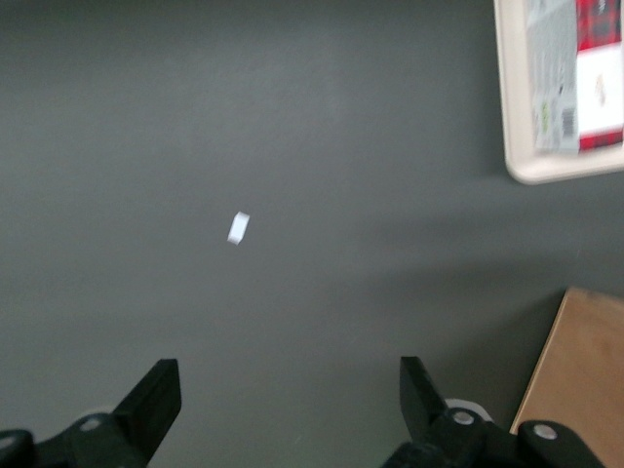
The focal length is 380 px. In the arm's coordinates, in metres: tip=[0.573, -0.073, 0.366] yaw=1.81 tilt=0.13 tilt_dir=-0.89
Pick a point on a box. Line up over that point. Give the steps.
Box: pixel (575, 68)
Where the gripper would land: (335, 219)
Offset right in the picture ≈ 0.234 m
Offset up in the picture ≈ 0.162 m
Picture right, in the arm's axes = (cos(yaw), sin(yaw)) = (cos(1.81), sin(1.81)) = (-0.237, 0.972)
Picture up, in the arm's axes = (-sin(yaw), cos(yaw)) = (-0.972, -0.237)
Move = offset right × picture right + offset up × picture up = 0.234 × (-0.237, 0.972) + 0.162 × (-0.972, -0.237) = (-0.213, 0.189) m
Target = tip + move = (0.573, -0.073) + (-0.213, 0.189) = (0.360, 0.116) m
Distance to move = √((-0.213)² + 0.189²) = 0.285 m
Lined up already (within 0.02 m)? 0.285 ≥ 0.02, so no
